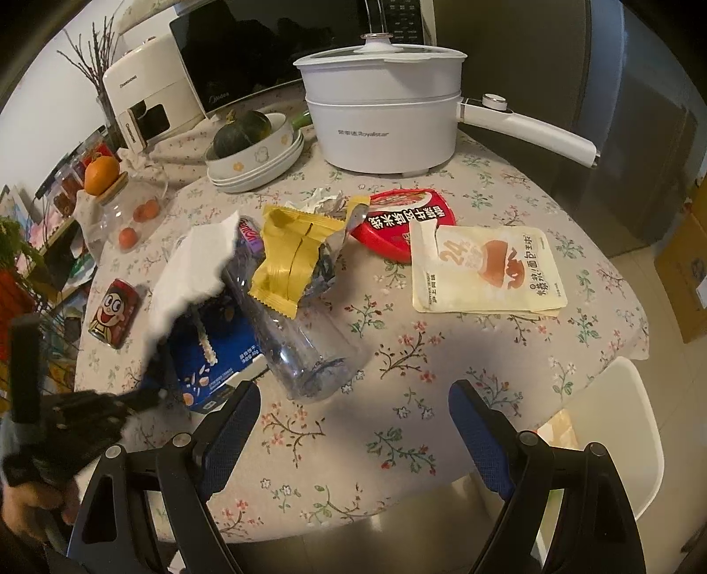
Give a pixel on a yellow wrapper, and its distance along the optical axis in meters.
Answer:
(292,256), 0.164 meters

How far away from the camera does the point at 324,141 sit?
1.078 ft

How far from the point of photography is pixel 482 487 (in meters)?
0.153

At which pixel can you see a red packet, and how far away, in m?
[407,221], 0.249 m

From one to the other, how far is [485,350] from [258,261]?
0.662ft

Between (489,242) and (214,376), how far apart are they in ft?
0.897

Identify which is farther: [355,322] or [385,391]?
[355,322]

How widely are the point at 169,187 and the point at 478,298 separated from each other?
64.4 centimetres

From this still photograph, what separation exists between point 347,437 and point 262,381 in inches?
3.43

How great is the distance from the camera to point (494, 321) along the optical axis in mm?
216

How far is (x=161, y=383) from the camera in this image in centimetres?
20.5

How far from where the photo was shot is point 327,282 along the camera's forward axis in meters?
0.202

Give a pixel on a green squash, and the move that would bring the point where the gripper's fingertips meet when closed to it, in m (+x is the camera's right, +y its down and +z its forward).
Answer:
(237, 135), offset (-0.174, -0.293, 0.183)

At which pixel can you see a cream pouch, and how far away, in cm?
(486, 270), 22.5 cm

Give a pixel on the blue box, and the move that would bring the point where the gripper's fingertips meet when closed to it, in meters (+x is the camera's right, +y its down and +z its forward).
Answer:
[208,353], offset (-0.130, 0.002, 0.083)

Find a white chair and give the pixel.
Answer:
(619, 420)

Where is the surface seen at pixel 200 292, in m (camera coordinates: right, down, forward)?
(-0.116, -0.013, 0.181)

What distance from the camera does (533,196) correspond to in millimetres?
294

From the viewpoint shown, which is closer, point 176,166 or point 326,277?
point 326,277

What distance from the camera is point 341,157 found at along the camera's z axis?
32.9 cm

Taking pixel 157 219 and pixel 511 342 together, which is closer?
pixel 511 342

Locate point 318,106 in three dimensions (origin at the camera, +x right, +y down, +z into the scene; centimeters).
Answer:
(-4.7, -25.9, 27.1)

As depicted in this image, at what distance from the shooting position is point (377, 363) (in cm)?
21.4
